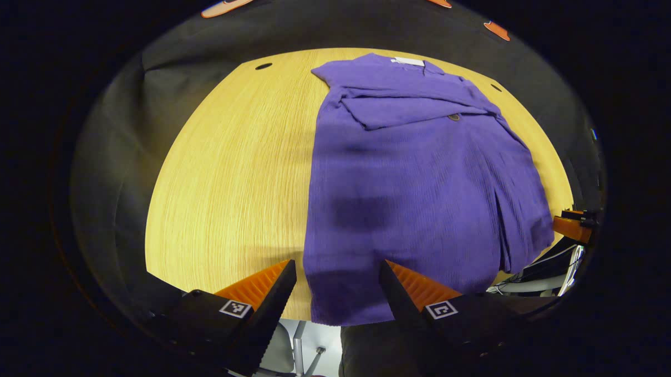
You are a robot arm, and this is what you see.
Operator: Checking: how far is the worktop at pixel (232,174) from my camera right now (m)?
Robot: The depth is 0.209 metres.
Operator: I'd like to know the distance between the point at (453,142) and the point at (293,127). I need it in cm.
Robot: Around 23.5 centimetres, point to point.
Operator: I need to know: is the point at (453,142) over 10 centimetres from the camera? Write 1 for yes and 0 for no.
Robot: 1
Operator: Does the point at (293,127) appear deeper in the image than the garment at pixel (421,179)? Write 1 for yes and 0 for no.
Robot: 1
